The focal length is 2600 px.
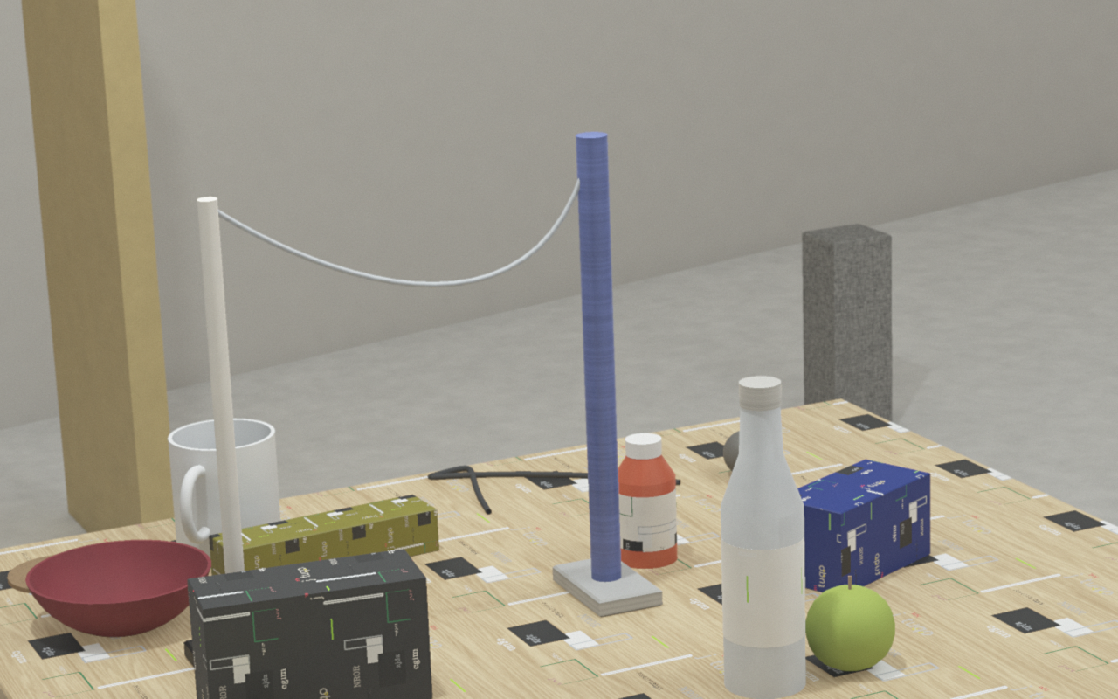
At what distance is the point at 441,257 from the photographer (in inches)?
223.62

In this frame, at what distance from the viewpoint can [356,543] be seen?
7.144ft

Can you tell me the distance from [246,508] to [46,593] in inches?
8.01

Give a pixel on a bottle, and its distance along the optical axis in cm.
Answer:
(762,556), 185.7 cm

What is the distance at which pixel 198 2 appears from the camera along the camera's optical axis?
5.18 meters

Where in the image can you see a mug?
(203, 479)

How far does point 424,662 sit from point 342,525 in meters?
0.30

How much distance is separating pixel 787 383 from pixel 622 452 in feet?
9.04

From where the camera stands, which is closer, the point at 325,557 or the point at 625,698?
the point at 625,698

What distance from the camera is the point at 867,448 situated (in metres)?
2.45

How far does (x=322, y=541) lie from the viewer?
216.2 centimetres

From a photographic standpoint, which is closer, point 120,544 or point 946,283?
point 120,544

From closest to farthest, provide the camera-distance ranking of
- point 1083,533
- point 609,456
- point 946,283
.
1. point 609,456
2. point 1083,533
3. point 946,283

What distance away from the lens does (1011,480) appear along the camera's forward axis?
2.34 metres

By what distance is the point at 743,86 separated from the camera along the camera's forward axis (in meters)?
6.15

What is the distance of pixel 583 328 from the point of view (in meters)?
2.04

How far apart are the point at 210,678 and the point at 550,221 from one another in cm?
404.3

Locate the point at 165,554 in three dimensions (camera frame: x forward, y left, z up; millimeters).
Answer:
(2132, 323, -168)

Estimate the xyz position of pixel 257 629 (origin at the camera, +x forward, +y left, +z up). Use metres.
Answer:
(1.854, 0.215, -0.200)
